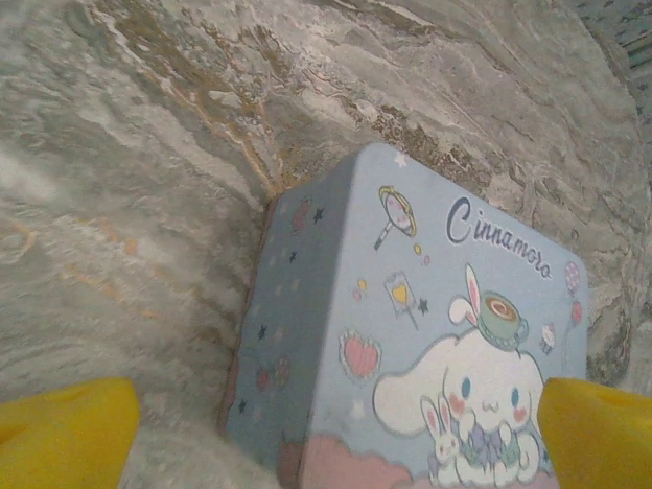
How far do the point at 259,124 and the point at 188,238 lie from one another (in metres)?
0.07

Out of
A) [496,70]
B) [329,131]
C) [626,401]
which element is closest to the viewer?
[626,401]

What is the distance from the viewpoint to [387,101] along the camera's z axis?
26.9cm

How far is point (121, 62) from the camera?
7.01 inches

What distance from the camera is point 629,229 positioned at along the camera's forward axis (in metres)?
0.48

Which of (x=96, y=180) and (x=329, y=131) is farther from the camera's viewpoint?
(x=329, y=131)

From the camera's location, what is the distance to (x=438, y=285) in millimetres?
161

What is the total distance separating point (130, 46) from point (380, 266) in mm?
147

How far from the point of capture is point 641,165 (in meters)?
0.53

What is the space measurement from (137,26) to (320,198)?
11.7cm

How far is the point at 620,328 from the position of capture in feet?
1.39

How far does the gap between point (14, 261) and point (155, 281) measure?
0.05m

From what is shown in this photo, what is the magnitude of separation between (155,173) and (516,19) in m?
0.38

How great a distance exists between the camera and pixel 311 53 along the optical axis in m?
0.24

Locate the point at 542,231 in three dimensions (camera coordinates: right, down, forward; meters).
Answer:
(0.193, -0.012, 0.361)

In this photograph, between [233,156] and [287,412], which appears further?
[233,156]

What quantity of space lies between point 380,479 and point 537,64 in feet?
1.36

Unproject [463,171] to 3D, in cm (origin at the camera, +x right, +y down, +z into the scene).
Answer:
(10.3, -5.4, 30.6)

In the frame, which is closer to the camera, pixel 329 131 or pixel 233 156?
pixel 233 156

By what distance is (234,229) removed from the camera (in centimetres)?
19.7

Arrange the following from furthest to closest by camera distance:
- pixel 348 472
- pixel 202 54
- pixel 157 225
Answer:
pixel 202 54 → pixel 157 225 → pixel 348 472

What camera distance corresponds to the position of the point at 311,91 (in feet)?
0.77

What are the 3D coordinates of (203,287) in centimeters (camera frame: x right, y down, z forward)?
(-5.5, 2.0, 18.5)
